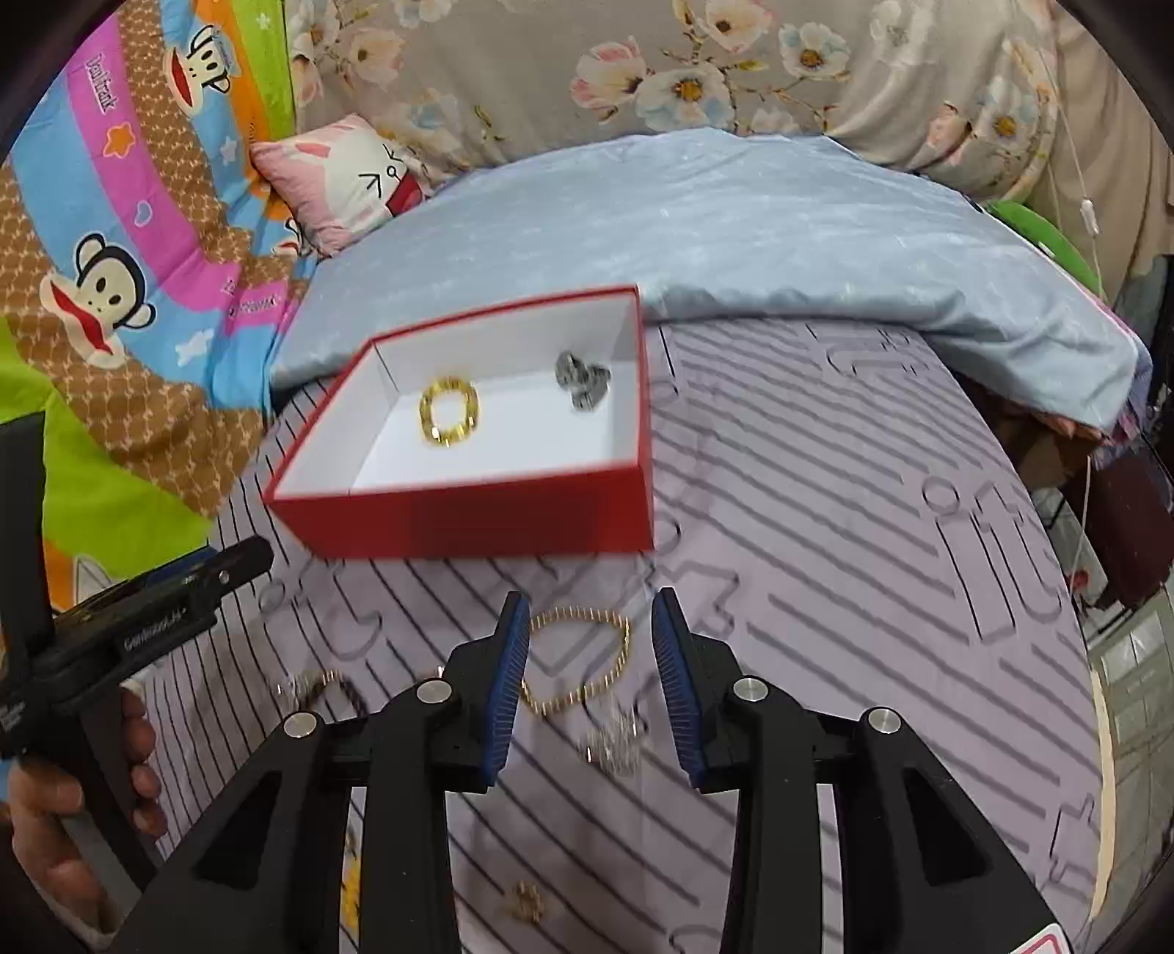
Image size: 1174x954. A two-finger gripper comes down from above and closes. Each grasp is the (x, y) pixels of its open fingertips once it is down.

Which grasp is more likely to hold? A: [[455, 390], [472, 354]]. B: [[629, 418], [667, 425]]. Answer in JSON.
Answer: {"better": "B", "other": "misses"}

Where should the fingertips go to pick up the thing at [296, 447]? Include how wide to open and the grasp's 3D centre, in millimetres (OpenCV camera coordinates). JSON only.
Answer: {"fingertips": [[610, 405], [684, 398]], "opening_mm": 43, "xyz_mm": [33, -53, 258]}

